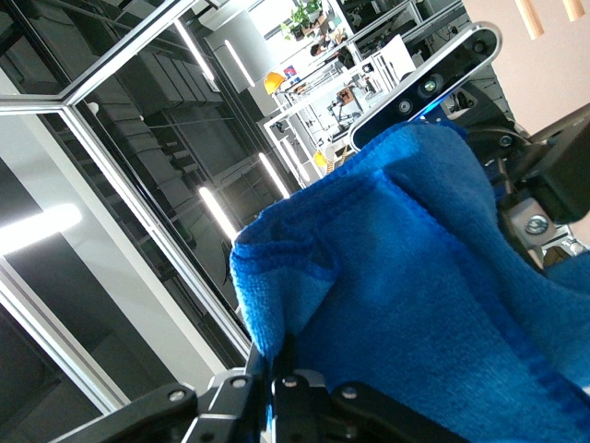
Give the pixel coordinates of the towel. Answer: (415,278)
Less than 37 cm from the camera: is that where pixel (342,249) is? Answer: Yes
